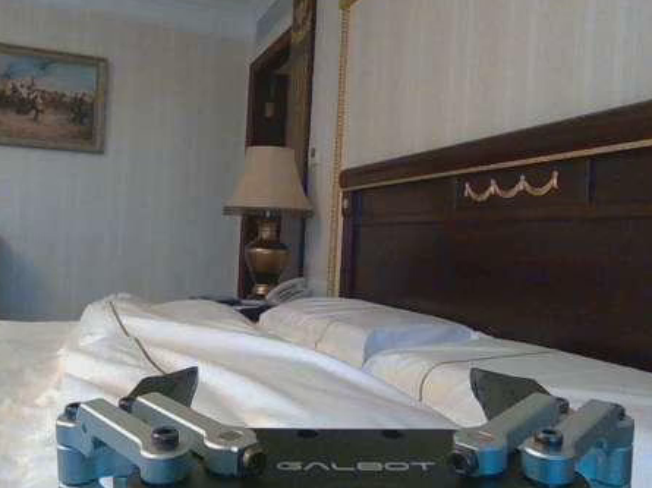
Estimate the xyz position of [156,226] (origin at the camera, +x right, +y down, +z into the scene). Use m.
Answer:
(-1.105, -0.113, 3.703)

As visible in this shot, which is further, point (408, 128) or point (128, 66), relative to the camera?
point (128, 66)

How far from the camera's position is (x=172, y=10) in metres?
3.72

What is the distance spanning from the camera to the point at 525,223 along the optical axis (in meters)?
1.43

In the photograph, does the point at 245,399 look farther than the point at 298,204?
No

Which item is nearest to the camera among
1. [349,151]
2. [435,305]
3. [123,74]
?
[435,305]

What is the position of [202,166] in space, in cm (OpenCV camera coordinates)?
(-82.3, -51.8, 382.1)

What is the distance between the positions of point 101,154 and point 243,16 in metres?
1.34

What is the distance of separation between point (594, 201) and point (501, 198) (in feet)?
0.93

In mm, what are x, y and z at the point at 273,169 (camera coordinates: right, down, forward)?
(-239, -336, 2593)

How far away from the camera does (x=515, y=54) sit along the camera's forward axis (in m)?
1.55

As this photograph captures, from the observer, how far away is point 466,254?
163.3cm

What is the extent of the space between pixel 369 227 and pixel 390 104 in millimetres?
463

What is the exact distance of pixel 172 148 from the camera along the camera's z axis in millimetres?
3737

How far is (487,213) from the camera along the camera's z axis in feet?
5.09

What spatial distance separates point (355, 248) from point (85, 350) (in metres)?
1.41

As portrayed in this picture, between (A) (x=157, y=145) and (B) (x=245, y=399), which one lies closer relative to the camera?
(B) (x=245, y=399)

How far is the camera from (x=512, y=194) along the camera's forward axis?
4.809 ft

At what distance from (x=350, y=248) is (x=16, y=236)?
7.366 feet

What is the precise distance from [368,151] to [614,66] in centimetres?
112.0

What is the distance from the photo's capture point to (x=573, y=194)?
4.239 feet

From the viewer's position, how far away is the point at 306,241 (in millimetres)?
2822

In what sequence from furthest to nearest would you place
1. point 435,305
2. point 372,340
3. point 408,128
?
point 408,128, point 435,305, point 372,340
